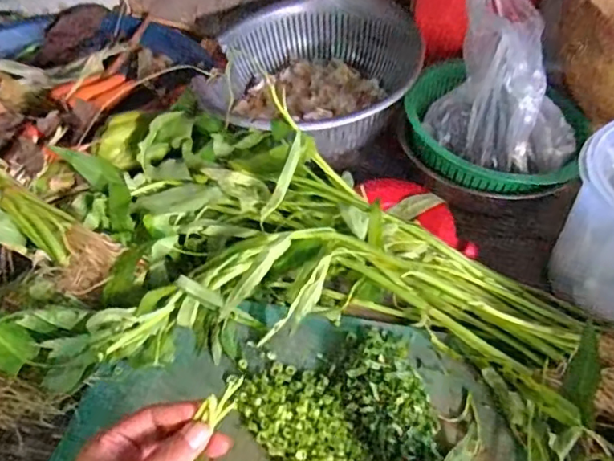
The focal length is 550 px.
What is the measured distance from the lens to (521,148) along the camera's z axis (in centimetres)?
57.7

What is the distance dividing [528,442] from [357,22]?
23.64 inches

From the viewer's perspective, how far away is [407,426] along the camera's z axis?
46.2 cm

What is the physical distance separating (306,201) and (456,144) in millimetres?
178

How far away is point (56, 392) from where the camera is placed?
43.3 cm

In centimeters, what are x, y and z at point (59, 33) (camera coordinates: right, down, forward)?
(-39.7, -31.6, 87.8)

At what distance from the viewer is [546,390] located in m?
0.484

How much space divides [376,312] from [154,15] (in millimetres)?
627

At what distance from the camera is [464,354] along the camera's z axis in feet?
1.740

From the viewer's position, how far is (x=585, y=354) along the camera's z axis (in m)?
0.493

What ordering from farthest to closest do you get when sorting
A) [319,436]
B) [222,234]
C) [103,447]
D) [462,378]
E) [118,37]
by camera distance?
1. [118,37]
2. [222,234]
3. [462,378]
4. [319,436]
5. [103,447]

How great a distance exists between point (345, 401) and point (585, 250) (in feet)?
0.954

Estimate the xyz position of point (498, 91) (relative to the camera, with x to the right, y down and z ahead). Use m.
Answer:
(0.190, -0.137, 0.542)

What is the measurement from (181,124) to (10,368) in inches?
14.27

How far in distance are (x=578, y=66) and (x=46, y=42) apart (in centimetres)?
77.2

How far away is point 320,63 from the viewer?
2.708 ft

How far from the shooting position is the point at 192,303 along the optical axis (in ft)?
1.726

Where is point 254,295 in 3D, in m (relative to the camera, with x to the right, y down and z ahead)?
(-0.055, 0.069, 0.580)

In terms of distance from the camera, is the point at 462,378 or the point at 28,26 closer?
the point at 462,378

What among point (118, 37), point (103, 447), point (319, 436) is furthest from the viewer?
point (118, 37)

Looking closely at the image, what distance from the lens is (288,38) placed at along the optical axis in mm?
815

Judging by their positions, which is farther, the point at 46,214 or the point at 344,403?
the point at 46,214

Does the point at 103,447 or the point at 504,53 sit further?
the point at 504,53
